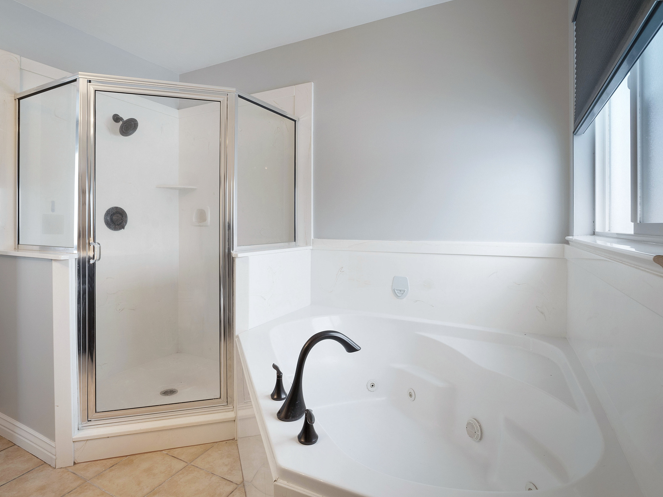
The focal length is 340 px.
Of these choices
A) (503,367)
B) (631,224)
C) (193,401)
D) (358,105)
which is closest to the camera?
(631,224)

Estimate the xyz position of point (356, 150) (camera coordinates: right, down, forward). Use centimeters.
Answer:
(16, -61, 213)

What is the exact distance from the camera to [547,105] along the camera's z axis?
5.50 ft

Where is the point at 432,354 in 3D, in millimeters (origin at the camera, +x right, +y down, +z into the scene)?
(494, 518, 1698)

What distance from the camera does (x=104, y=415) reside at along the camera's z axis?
64.7 inches

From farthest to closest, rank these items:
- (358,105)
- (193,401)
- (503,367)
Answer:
(358,105)
(193,401)
(503,367)

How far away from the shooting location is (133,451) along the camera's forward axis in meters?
1.64

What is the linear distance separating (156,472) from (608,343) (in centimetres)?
178

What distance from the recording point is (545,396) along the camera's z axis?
3.68 feet

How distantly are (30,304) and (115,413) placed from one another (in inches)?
26.7

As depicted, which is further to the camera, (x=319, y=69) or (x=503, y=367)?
(x=319, y=69)

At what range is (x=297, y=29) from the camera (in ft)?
7.06

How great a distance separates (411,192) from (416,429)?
121cm

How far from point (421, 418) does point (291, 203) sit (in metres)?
1.43

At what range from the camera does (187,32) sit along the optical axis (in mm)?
2205

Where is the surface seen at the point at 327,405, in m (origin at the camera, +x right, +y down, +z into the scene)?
(-0.02, 0.72, 1.60)

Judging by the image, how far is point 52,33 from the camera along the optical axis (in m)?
2.02

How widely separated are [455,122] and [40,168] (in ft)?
7.29

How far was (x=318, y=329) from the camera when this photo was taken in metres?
1.95

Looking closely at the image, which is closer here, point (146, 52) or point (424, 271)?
point (424, 271)

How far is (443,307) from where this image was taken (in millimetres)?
1902

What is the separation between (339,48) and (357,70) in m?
0.20
